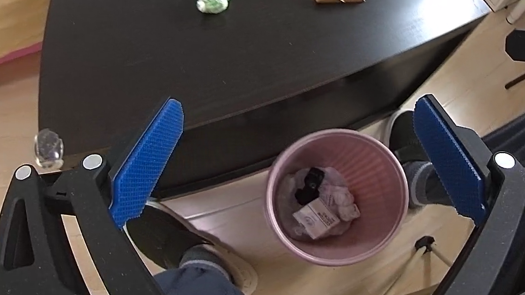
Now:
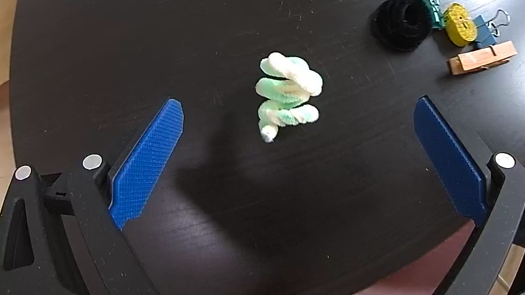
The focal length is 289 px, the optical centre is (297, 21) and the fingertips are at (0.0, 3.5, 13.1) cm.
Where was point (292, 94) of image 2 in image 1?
out of view
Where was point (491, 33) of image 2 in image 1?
out of view
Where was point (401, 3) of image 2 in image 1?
out of view
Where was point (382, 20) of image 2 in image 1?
out of view
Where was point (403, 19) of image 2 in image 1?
out of view
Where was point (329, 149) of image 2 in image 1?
[233, 26]
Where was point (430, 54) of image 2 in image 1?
out of view
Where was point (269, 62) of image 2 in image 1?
out of view
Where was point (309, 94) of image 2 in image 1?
out of view
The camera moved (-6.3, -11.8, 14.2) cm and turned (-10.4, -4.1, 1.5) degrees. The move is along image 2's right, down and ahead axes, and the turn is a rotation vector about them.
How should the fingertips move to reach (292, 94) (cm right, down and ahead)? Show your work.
In image 1: out of view, so can't triangulate
Estimated depth ≈ 13.8 cm
Right of the camera = (x - centre x) × depth / focal length = (292 - 297) × 13.8 / 289 = -0.2 cm
Down from the camera = (y - centre y) × depth / focal length = (94 - 21) × 13.8 / 289 = 3.5 cm
From the fingertips = (right, down, depth) - fingertips = (-0.2, 3.5, 13.8) - (0.0, 3.5, 13.1) = (-0.2, 0.0, 0.7) cm
Would closing now pinch that exact spot? maybe
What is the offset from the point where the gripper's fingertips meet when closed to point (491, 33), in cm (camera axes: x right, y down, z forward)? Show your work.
In image 1: out of view, so can't triangulate
Estimated depth ≈ 17.9 cm
Right of the camera ≈ 14.4 cm
Down from the camera ≈ 0.9 cm
From the fingertips = (right, down, depth) - fingertips = (14.4, 0.9, 17.9) - (0.0, 3.5, 13.1) = (14.4, -2.6, 4.8) cm
Would closing now pinch that exact spot? no
